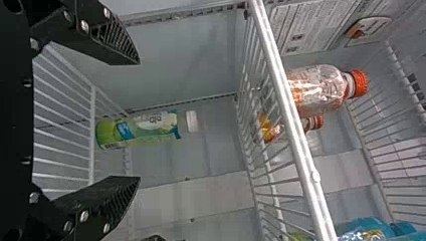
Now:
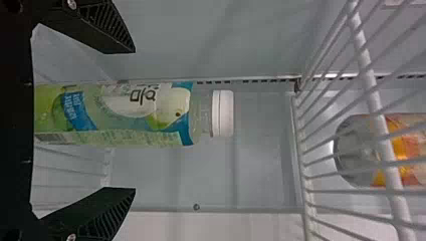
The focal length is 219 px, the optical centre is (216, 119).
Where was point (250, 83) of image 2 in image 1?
[209, 100]
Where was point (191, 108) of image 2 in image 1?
[178, 121]
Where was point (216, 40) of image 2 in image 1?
[184, 82]
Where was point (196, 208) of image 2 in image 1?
[187, 179]
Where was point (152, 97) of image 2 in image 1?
[160, 119]
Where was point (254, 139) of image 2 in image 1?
[216, 132]
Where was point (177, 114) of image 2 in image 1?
[172, 125]
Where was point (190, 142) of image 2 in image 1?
[179, 137]
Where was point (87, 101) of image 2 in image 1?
[130, 125]
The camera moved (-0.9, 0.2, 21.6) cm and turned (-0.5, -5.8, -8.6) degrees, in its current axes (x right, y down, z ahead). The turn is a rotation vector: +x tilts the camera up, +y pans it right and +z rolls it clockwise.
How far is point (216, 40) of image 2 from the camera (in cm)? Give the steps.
In image 1: (184, 82)
Lens distortion: small
Without the rotation = (184, 82) rotated by (0.5, 5.8, 8.6) degrees = (212, 78)
Shift in y = 78 - 40 = 38 px
Pixels from centre = 78 - 119 = -41 px
Depth = (focal length * move down - pixels from centre * move ahead) / shift = (219 * 0.2 - (-41) * 21.6) / 38 = (43.8 - (-885.6)) / 38 = 929.4 / 38 = 24.5 cm
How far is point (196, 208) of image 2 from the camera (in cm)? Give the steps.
In image 1: (187, 179)
Lens distortion: small
Without the rotation = (187, 179) rotated by (0.5, 5.8, 8.6) degrees = (201, 173)
Shift in y = 173 - 208 = -35 px
Pixels from centre = 173 - 119 = 54 px
Depth = (focal length * move down - pixels from centre * move ahead) / shift = (219 * 0.2 - 54 * 21.6) / (-35) = (43.8 - 1166.4) / (-35) = -1122.6 / (-35) = 32.1 cm
